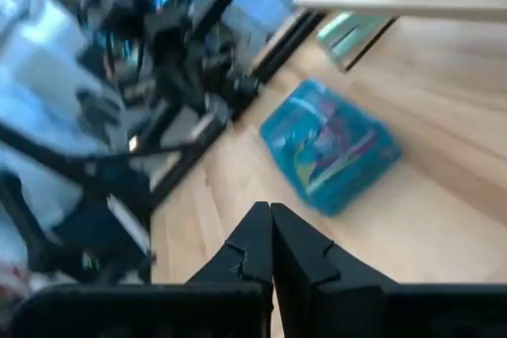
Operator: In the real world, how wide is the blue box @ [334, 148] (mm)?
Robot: 119 millimeters
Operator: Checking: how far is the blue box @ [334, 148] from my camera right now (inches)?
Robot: 15 inches
